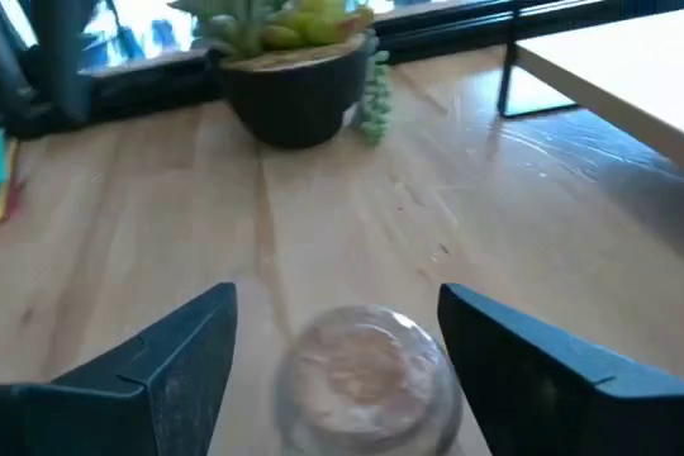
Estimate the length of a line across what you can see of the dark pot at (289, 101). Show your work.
Physical size ≈ 8.2 cm
Opposite edges: (229, 103), (361, 92)
Apparent size = √((361 − 229)² + (103 − 92)²) = 132 px
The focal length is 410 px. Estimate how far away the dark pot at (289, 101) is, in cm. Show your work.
Depth = focal length × physical size / apparent size = 410 × 8.2 / 132 = 25.5 cm
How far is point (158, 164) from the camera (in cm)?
28.5
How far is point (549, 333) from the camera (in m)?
0.07
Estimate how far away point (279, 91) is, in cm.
23.4
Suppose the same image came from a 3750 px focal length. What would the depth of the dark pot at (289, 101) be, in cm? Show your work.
Depth = focal length × physical size / apparent size = 3750 × 8.2 / 132 = 233.0 cm
